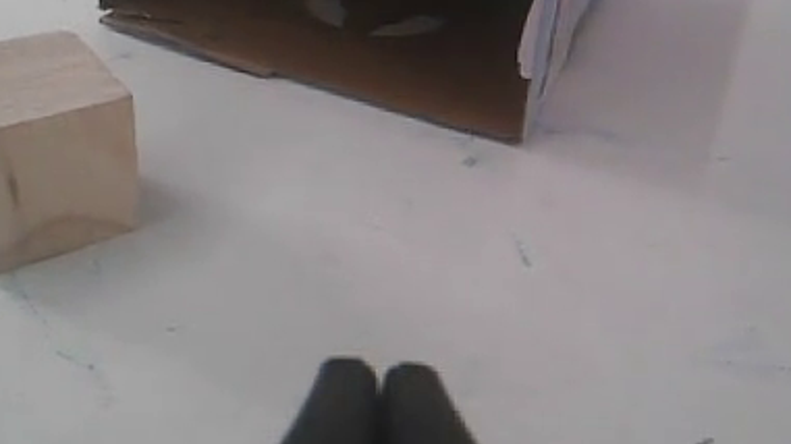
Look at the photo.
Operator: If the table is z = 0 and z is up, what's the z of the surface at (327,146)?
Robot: Its height is 0mm.
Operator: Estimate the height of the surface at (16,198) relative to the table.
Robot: Its height is 31mm.
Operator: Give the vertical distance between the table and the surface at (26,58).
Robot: It's 62mm up.
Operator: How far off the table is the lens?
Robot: It's 258mm up.
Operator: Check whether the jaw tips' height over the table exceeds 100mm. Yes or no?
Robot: yes
